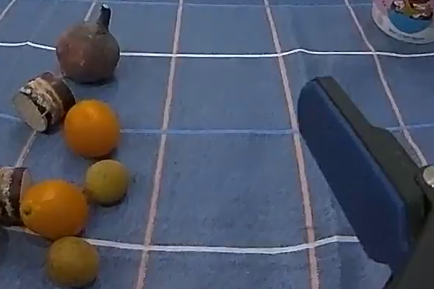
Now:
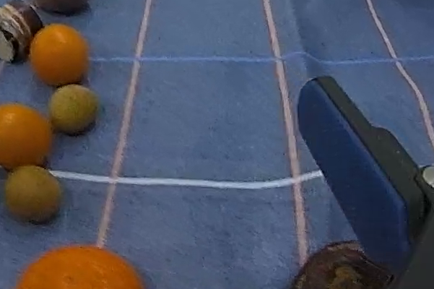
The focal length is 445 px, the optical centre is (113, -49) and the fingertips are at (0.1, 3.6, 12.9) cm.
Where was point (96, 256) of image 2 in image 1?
out of view
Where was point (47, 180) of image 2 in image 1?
[86, 250]
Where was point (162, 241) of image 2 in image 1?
out of view
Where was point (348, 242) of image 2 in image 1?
out of view
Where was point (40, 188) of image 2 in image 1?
[80, 256]
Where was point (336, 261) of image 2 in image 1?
out of view
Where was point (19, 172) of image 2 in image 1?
[60, 242]
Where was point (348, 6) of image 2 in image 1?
[360, 75]
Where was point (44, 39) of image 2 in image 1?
[78, 115]
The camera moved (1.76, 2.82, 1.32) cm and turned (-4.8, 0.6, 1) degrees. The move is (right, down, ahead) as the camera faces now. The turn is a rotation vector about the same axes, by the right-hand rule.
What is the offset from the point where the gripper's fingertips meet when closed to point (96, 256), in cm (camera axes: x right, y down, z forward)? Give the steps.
Match in image 1: out of view, so can't triangulate
Depth ≈ 13.3 cm
Right of the camera ≈ -0.6 cm
Down from the camera ≈ 11.1 cm
Offset = (right, down, depth) - fingertips = (-0.6, 11.1, 13.3) - (0.1, 3.6, 12.9) = (-0.7, 7.5, 0.4) cm
Between the fingers? no
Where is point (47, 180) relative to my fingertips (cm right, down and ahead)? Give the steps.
Match in image 1: (86, 250)
Lens distortion: too large to triangulate
Depth ≈ 17.8 cm
Right of the camera ≈ -3.0 cm
Down from the camera ≈ 10.3 cm
Offset = (right, down, depth) - fingertips = (-3.0, 10.3, 17.8) - (0.1, 3.6, 12.9) = (-3.1, 6.7, 4.9) cm
Between the fingers? no
